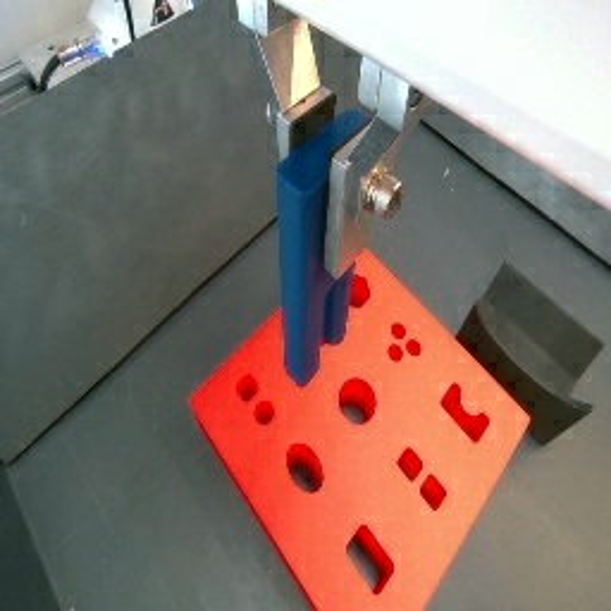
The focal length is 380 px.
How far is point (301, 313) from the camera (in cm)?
16.1
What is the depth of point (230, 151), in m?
0.460
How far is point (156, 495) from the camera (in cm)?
36.3
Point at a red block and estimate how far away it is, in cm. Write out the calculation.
Pixel: (368, 478)
Opposite edges: (270, 535), (464, 351)
Size in pixels = √((464 − 270)² + (535 − 351)²) = 267 px
Real size ≈ 22.9 cm
Distance = focal length × real size ÷ size in pixels = 380 × 22.9 ÷ 267 = 32.6 cm
